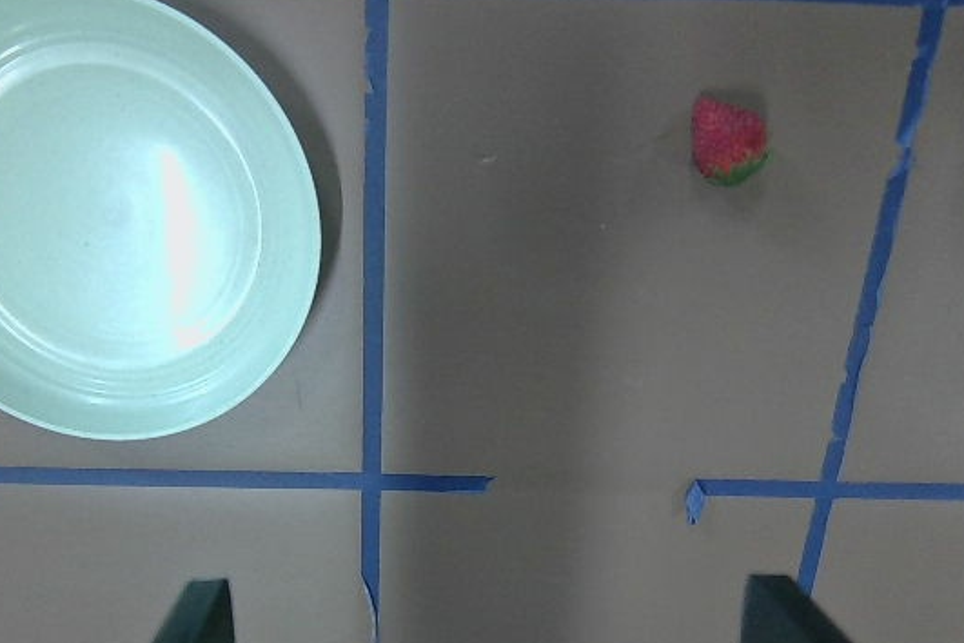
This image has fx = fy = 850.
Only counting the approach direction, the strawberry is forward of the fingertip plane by 226 mm.
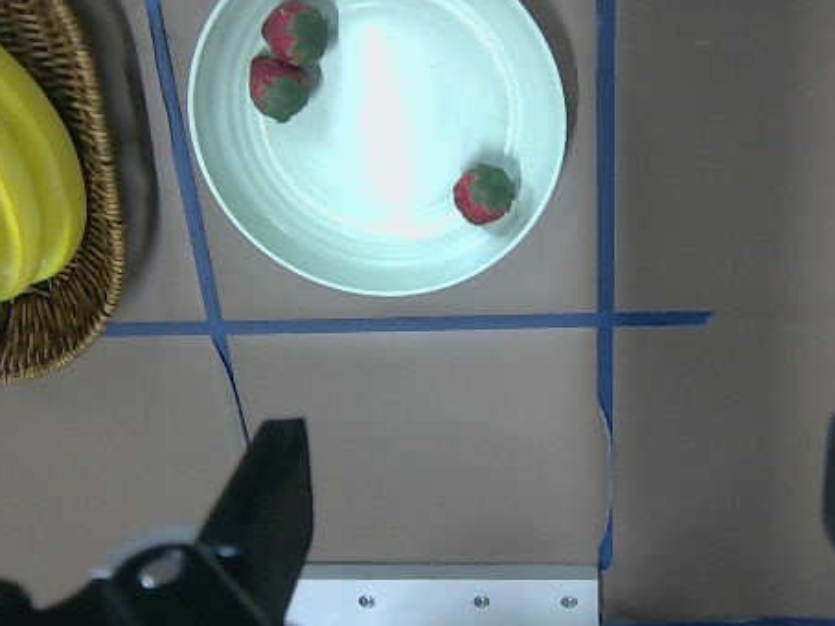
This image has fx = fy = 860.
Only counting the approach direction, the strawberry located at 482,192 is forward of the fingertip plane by 296 mm.
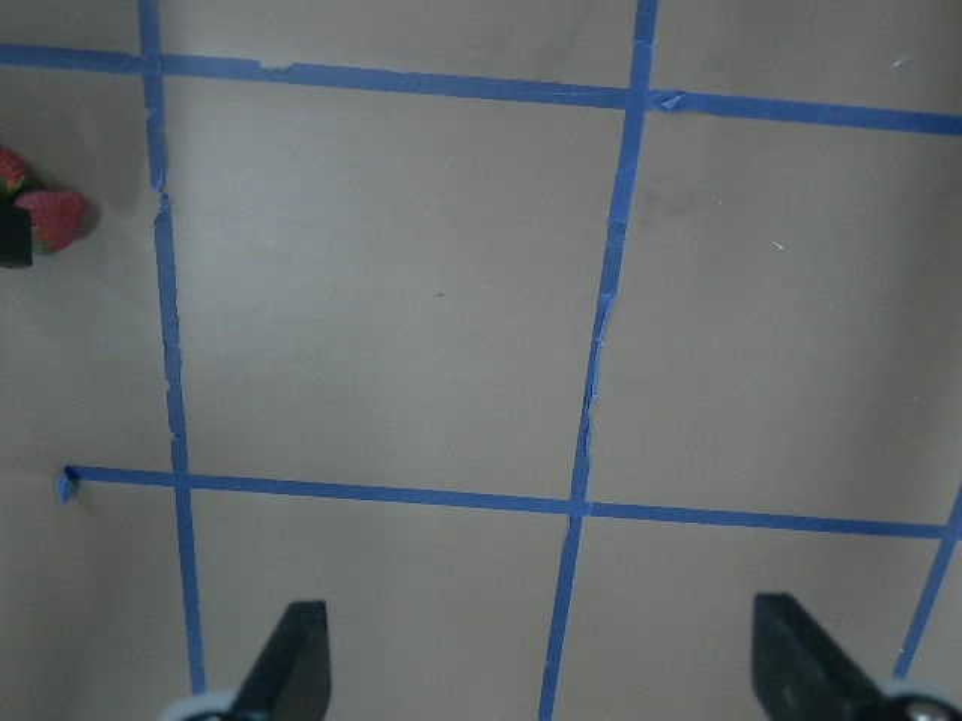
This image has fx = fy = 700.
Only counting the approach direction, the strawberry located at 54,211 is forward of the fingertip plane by 203 mm.
